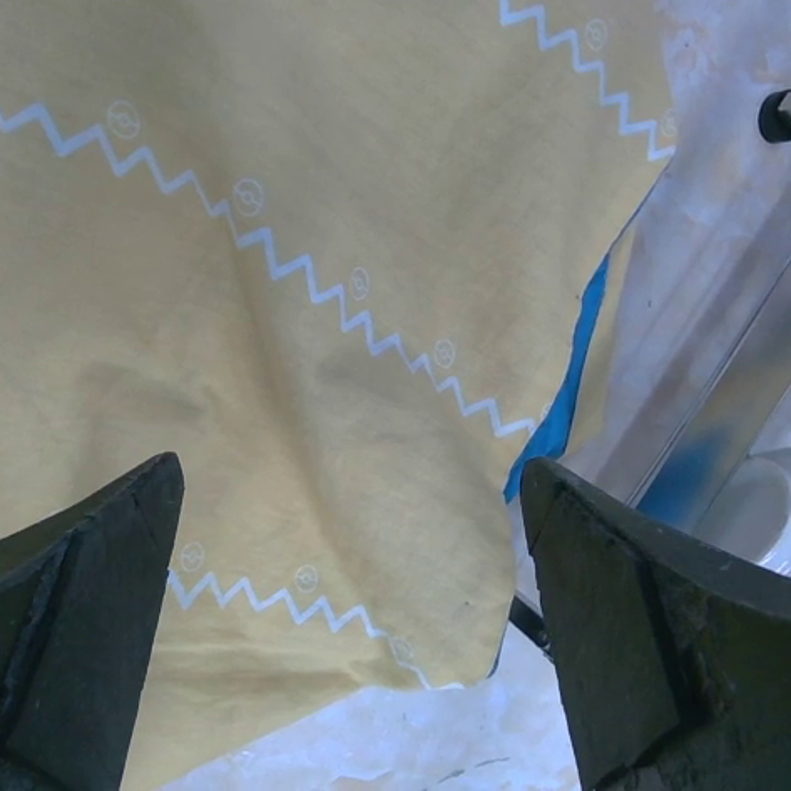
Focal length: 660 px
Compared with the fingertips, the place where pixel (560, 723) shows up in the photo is lower.
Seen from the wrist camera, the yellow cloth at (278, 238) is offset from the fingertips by 2.4 centimeters to the left.
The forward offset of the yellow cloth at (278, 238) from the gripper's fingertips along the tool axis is 8.8 centimeters.
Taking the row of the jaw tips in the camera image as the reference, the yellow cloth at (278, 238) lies above it.
